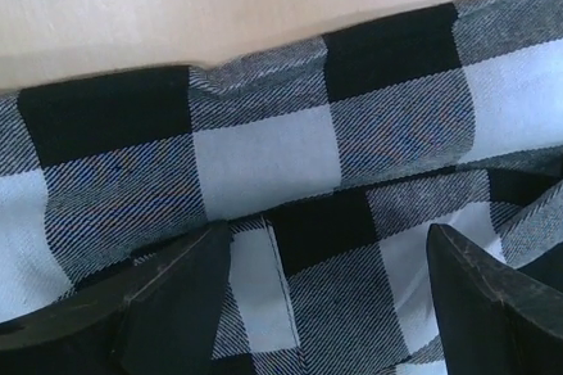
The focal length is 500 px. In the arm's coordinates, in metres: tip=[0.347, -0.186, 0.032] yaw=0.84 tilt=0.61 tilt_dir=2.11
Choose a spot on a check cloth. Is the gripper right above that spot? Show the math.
Check cloth: at (357, 132)
Spot straight below the gripper: (323, 223)
Error right in the image ~ 0.010 m
Error up in the image ~ 0.028 m
Image right, in the arm's axes = (cos(yaw), sin(yaw)) = (cos(0.84), sin(0.84)) = (0.667, 0.745)
Image up, in the arm's axes = (-sin(yaw), cos(yaw)) = (-0.745, 0.667)
Move = error right * image right + error up * image up = 0.010 * (0.667, 0.745) + 0.028 * (-0.745, 0.667) = (-0.014, 0.026) m
Goal = tip + move = (0.347, -0.186) + (-0.014, 0.026) = (0.333, -0.160) m
Length of the move = sqrt((-0.014)**2 + 0.026**2) = 0.030 m
Lined up (within 0.02 m)? 0.030 >= 0.02, so no
